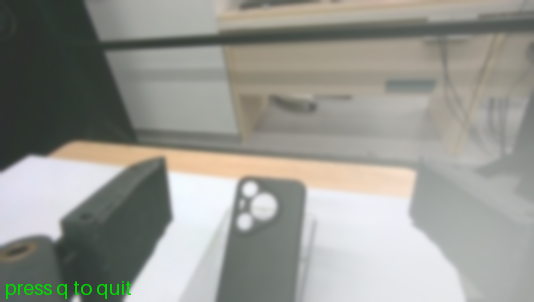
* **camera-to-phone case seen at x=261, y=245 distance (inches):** 10.8
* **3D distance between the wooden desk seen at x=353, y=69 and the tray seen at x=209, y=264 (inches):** 49.7
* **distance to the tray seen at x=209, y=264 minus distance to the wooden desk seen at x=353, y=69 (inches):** -41.6
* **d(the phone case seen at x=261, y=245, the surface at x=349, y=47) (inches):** 47.5
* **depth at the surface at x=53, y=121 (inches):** 58.5
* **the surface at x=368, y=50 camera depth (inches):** 49.1
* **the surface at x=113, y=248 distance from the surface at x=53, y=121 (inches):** 71.8
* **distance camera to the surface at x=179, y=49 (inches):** 58.9
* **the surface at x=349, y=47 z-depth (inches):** 49.6
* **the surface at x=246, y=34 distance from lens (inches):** 41.1
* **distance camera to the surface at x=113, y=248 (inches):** 2.6
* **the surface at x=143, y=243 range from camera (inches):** 3.1
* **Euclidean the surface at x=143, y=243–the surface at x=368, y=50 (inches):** 53.6
